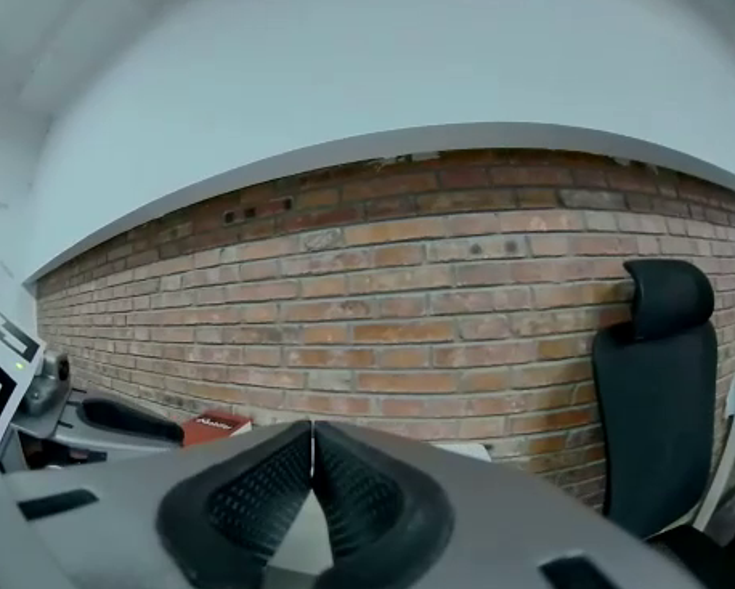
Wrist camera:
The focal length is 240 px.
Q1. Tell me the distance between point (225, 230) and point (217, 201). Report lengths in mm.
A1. Around 106 millimetres.

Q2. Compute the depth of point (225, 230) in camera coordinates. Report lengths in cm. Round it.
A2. 60 centimetres.

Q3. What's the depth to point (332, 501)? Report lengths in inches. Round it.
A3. About 3 inches.

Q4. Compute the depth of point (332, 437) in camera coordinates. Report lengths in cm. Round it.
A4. It's about 9 centimetres away.

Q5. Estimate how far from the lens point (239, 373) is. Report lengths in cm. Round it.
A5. 58 centimetres or so.

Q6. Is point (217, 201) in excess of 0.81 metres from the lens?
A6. No.

